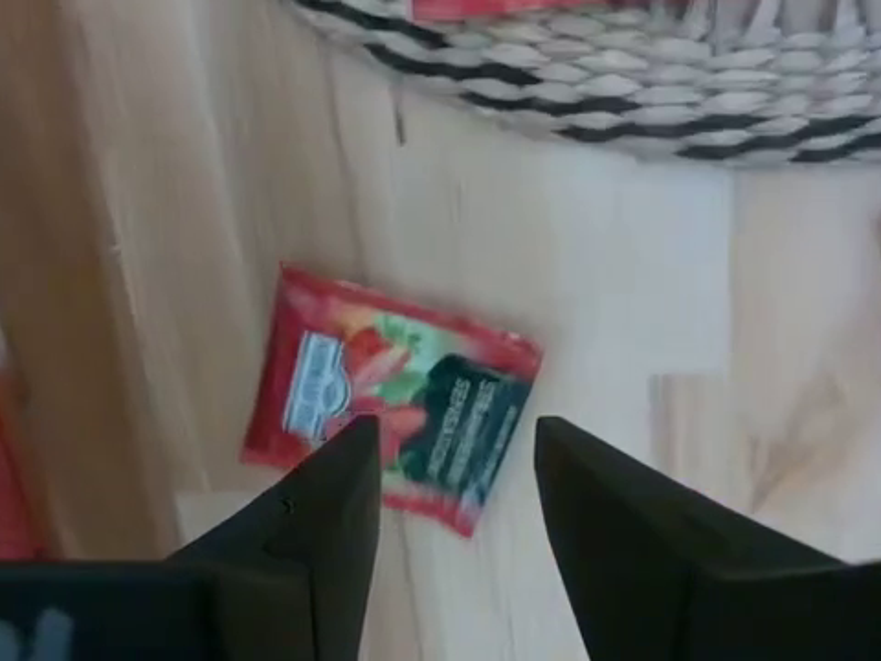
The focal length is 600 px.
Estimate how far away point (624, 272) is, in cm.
15.5
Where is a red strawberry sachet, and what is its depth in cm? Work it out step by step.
Location: (386, 358)
Edge pixels: (267, 358), (508, 441)
Apparent size = √((508 − 267)² + (441 − 358)²) = 255 px
Actual size ≈ 7.2 cm
Depth = focal length × actual size / apparent size = 600 × 7.2 / 255 = 16.9 cm
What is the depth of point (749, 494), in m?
0.17
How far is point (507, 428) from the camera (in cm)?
16.7
